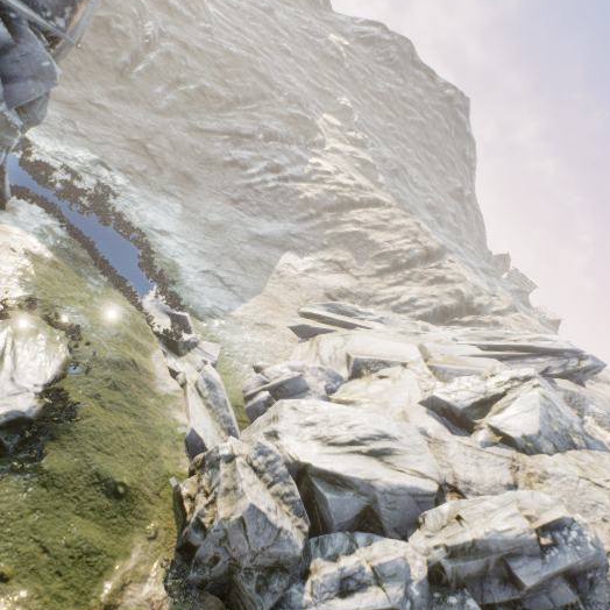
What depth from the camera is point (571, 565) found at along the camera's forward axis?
9318mm

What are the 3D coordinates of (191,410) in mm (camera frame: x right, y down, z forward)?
(-4012, 3694, 12817)

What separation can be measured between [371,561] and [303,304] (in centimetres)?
1880

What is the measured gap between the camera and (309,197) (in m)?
37.6

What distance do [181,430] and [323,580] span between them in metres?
5.85

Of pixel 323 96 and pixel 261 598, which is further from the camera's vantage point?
pixel 323 96

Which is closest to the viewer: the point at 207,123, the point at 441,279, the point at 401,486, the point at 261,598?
the point at 261,598

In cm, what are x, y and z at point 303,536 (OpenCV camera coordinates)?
(-7, 602, 972)

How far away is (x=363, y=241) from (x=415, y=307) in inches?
354

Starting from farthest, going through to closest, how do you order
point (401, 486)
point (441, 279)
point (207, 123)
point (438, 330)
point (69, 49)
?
point (441, 279)
point (207, 123)
point (438, 330)
point (69, 49)
point (401, 486)

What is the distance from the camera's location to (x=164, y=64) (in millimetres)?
34926

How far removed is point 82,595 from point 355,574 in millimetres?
6092

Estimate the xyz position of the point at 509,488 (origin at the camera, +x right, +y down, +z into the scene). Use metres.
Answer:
(6.48, 5.86, 12.41)

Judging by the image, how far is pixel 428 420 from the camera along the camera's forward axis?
16019 millimetres

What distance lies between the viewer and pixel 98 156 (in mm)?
23507

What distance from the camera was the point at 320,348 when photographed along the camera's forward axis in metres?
22.3

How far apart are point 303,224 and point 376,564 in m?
29.7

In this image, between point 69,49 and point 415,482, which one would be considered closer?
point 415,482

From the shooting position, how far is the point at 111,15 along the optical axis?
31.3 metres

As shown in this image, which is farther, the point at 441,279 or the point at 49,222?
the point at 441,279

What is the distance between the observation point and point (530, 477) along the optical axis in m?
12.9

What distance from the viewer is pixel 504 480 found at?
12.7 meters

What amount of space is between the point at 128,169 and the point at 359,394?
21.1 meters
